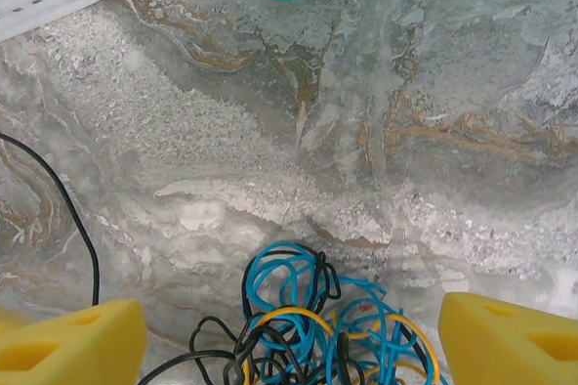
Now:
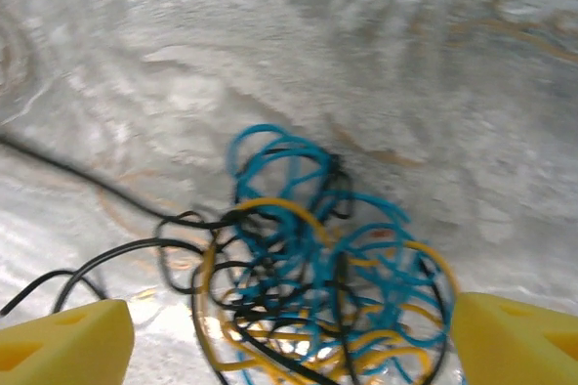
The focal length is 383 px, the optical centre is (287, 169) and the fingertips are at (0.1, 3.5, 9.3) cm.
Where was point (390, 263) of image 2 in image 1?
[378, 332]
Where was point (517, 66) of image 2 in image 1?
[443, 158]
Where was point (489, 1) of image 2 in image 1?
[411, 113]
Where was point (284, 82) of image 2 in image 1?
[269, 197]
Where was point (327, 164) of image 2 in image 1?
[316, 261]
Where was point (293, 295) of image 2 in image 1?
[310, 376]
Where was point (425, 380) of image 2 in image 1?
out of view
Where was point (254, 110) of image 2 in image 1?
[249, 222]
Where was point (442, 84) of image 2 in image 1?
[390, 180]
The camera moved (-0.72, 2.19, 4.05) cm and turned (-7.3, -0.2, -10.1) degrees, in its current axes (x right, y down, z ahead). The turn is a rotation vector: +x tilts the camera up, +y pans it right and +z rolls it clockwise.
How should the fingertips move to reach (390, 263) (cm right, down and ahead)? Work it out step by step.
Match in image 1: (378, 332)
Lens distortion: small
Without the rotation = (378, 332) rotated by (7.3, 0.2, 10.1) degrees = (351, 290)
Disparity in x = 351 − 390 = -39 px
Pixels from centre = 351 − 287 = 64 px
Depth = (focal length × move right − pixels from centre × move ahead) ÷ disparity = (383 × (-0.72) − 64 × 4.05) ÷ (-39) = (-275.76 − 259.2) ÷ (-39) = -534.96 ÷ (-39) = 13.7 cm
Right of the camera = (x − centre x) × depth ÷ focal length = (390 − 287) × 13.7 ÷ 383 = 3.7 cm
Down from the camera = (y − centre y) × depth ÷ focal length = (263 − 169) × 13.7 ÷ 383 = 3.4 cm
Offset = (right, down, depth) − fingertips = (3.7, 3.4, 13.7) − (0.1, 3.5, 9.3) = (3.6, -0.1, 4.4) cm
Between the fingers? no
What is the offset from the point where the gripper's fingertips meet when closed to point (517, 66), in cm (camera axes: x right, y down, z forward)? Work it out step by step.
Match in image 1: (443, 158)
Lens distortion: small
Without the rotation = (443, 158) rotated by (7.3, 0.2, 10.1) degrees = (450, 137)
Disparity in y = 137 − 66 = 71 px
Pixels from centre = 137 − 169 = -32 px
Depth = (focal length × move down − pixels from centre × move ahead) ÷ disparity = (383 × 2.19 − (-32) × 4.05) ÷ 71 = (838.77 − (-129.6)) ÷ 71 = 968.37 ÷ 71 = 13.6 cm
Right of the camera = (x − centre x) × depth ÷ focal length = (517 − 287) × 13.6 ÷ 383 = 8.2 cm
Down from the camera = (y − centre y) × depth ÷ focal length = (66 − 169) × 13.6 ÷ 383 = -3.7 cm
Offset = (right, down, depth) − fingertips = (8.2, -3.7, 13.6) − (0.1, 3.5, 9.3) = (8.1, -7.2, 4.3) cm
Between the fingers? no
